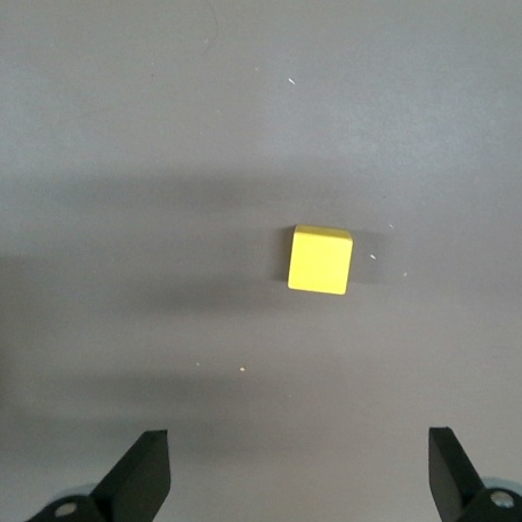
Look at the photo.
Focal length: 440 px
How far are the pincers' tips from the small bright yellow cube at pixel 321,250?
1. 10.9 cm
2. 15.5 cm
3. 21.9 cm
3
